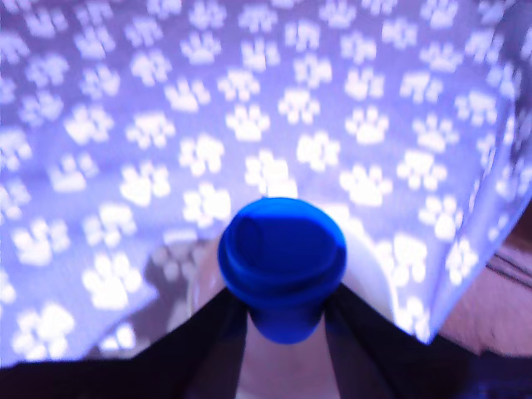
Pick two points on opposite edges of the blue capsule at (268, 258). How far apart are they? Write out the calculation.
Physical size: about 3.0 cm
Endpoints: (223, 234), (330, 293)
Size in the image = sqrt((330 - 223)^2 + (293 - 234)^2) = 122 px
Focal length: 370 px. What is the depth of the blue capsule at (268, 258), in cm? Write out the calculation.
Depth = focal length * physical size / size in the image = 370 * 3.0 / 122 = 9.1 cm
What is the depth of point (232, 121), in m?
0.283
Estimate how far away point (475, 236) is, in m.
0.283
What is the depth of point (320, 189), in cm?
25.7
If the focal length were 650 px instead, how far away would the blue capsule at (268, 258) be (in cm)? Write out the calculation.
Depth = focal length * physical size / size in the image = 650 * 3.0 / 122 = 16.0 cm
